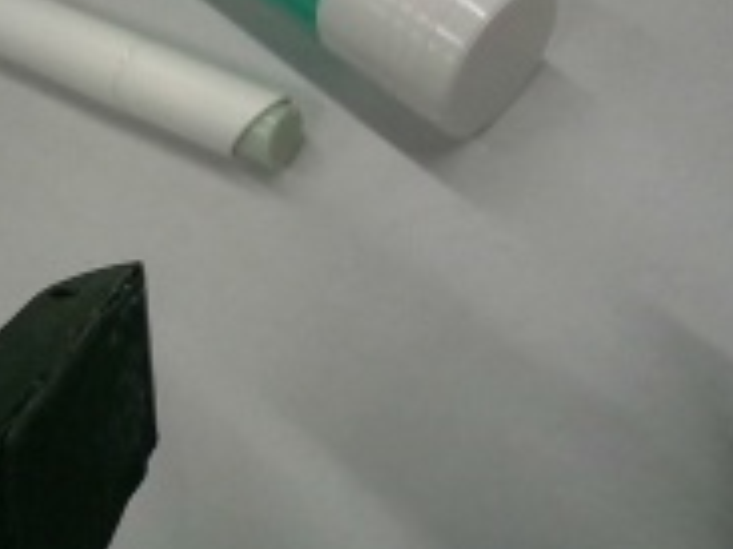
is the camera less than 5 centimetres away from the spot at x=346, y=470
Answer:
No
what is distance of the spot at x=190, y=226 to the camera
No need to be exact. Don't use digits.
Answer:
Fourteen centimetres
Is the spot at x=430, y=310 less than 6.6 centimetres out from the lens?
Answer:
No
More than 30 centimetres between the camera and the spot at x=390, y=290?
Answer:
No
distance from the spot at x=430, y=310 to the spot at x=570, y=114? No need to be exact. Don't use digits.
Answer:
Four centimetres
